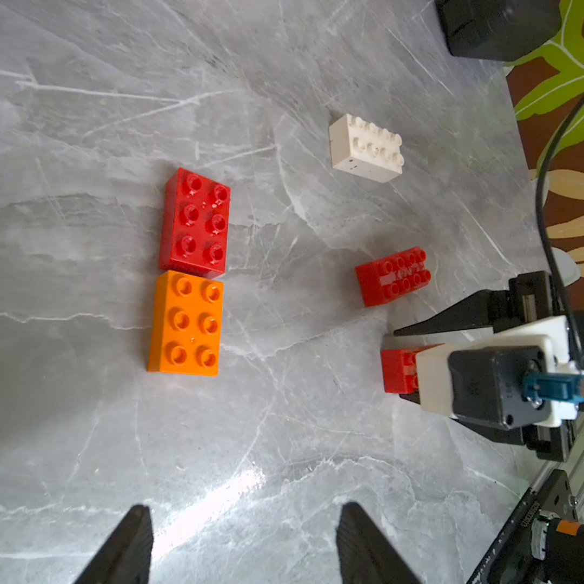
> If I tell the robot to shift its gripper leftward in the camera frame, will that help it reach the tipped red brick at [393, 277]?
no
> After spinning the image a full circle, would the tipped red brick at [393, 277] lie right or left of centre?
right
